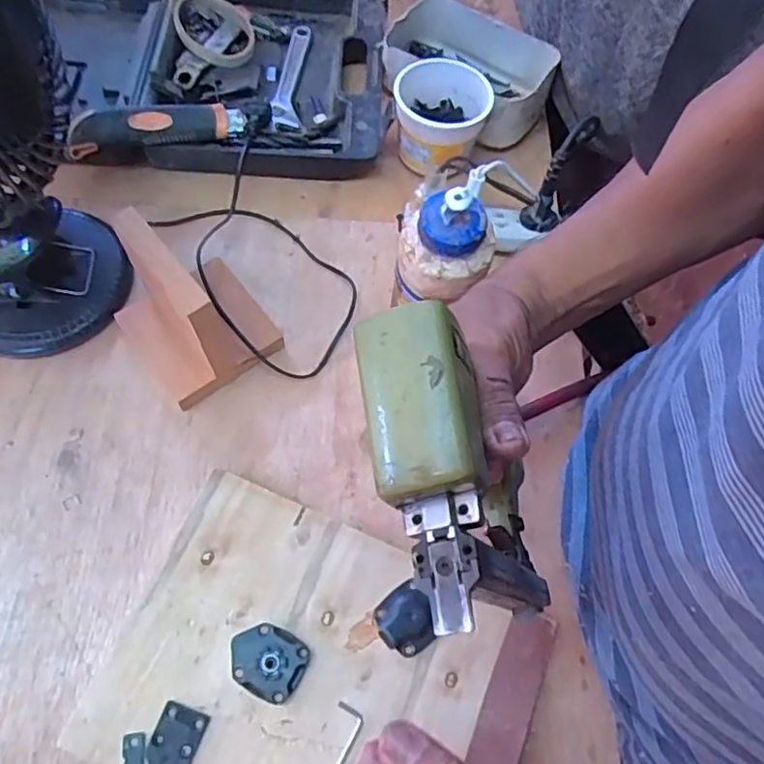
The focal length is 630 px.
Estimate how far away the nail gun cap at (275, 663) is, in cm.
43.8
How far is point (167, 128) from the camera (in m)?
0.584
